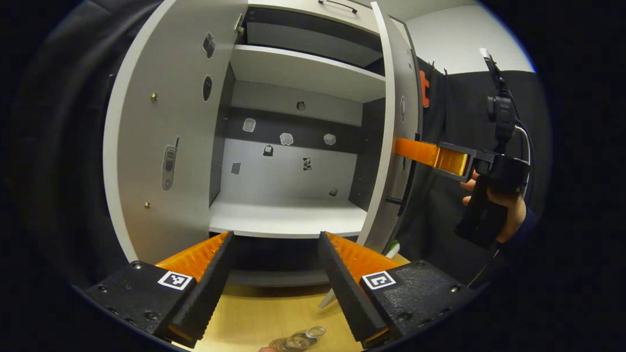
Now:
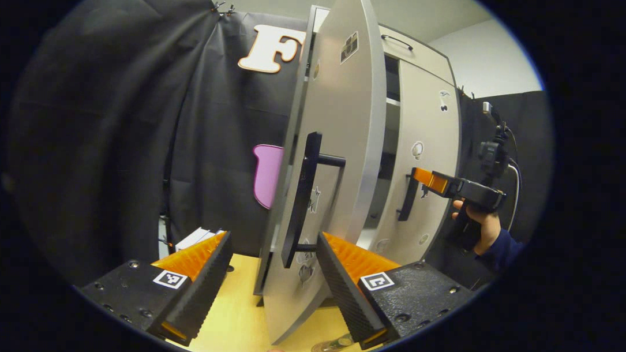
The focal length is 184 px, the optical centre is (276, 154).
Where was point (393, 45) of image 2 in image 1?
[332, 8]
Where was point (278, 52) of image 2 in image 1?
hidden
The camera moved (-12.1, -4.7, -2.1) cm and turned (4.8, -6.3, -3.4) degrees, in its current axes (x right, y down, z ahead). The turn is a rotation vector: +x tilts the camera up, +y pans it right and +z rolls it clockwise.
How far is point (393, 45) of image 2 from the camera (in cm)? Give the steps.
In image 1: (332, 8)
Lens distortion: too large to triangulate
Depth by eye ≈ 35.6 cm
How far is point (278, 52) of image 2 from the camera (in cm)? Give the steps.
In image 1: hidden, so can't triangulate
Depth by eye ≈ 63.0 cm
